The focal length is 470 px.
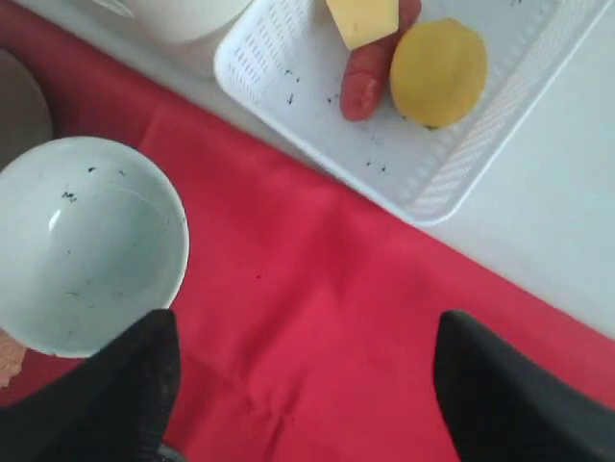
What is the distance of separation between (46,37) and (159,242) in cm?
16.4

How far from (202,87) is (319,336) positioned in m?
0.188

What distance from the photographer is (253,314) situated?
1.041 feet

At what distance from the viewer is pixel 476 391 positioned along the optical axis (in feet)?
0.317

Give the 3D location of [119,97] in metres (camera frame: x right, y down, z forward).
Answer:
(-0.126, -0.077, 0.323)

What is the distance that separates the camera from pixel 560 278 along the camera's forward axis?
1.025ft

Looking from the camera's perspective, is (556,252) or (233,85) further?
(556,252)

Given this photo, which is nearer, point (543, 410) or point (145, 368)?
point (543, 410)

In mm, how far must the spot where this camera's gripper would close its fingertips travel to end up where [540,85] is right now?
191

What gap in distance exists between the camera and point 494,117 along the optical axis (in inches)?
11.07

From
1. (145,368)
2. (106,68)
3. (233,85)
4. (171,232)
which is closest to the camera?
(145,368)

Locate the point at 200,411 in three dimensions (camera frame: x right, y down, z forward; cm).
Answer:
(-7.0, 13.1, 31.5)

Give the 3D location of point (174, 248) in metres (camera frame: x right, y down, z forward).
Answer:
(-0.080, 0.022, 0.291)

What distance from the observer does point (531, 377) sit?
85 mm

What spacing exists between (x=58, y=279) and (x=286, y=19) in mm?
223

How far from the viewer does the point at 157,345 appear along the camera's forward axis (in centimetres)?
10.2

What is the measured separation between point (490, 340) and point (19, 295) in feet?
0.946

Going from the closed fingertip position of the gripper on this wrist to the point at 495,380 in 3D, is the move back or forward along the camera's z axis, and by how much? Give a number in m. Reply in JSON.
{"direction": "back", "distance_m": 0.032}

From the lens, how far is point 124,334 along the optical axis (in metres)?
0.100

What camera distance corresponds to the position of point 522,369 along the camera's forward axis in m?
0.088

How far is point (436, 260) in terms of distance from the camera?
0.305m

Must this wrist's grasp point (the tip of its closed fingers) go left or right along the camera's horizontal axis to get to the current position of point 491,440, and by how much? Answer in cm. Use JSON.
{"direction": "right", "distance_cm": 3.3}

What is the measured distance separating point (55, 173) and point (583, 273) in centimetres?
34.5

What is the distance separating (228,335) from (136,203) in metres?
0.107

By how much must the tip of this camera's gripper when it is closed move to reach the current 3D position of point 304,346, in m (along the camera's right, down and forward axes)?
(-0.003, 0.055, 0.194)

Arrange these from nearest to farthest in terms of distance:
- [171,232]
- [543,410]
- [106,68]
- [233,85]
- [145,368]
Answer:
[543,410]
[145,368]
[233,85]
[171,232]
[106,68]

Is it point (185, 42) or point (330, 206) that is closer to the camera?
point (185, 42)
